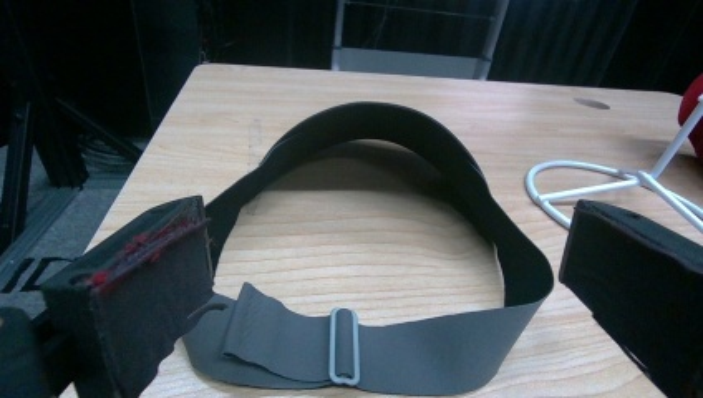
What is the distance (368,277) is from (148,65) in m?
1.449

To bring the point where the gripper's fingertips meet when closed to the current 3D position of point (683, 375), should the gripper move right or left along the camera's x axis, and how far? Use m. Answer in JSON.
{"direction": "right", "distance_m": 0.047}

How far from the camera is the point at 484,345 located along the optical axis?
0.142 metres

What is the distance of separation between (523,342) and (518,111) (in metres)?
0.355

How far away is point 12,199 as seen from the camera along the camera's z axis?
3.342 feet

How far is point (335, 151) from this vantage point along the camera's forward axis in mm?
299

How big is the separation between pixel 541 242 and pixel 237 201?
7.43 inches

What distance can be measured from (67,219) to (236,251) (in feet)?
4.040

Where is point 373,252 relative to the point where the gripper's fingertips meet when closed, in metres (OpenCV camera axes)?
(0.003, 0.022, 0.089)

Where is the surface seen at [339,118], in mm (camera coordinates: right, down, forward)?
(-8, -48, 215)

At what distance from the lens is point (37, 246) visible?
100.1 centimetres

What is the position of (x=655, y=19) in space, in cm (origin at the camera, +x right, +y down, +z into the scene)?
(106.5, -63.3, 125.4)

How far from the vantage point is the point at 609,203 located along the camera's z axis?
0.278 metres

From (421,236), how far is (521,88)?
434 mm

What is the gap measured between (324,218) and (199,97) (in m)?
0.235

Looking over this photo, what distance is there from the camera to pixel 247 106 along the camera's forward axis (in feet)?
1.191

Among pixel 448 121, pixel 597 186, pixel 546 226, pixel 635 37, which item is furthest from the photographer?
pixel 635 37

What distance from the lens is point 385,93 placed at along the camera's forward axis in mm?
450

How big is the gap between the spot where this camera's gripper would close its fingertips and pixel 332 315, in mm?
61

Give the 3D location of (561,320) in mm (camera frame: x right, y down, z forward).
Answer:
(102, 59, 175)

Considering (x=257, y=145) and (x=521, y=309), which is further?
(x=257, y=145)

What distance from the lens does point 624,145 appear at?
0.388m

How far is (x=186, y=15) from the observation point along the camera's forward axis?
1.272 metres

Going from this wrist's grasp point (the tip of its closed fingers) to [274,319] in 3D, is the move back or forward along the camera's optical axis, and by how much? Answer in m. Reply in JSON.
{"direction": "forward", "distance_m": 0.036}

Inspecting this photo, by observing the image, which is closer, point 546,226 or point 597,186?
point 546,226

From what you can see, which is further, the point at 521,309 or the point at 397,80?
the point at 397,80

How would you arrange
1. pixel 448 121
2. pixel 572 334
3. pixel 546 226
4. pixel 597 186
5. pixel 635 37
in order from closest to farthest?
pixel 572 334, pixel 546 226, pixel 597 186, pixel 448 121, pixel 635 37
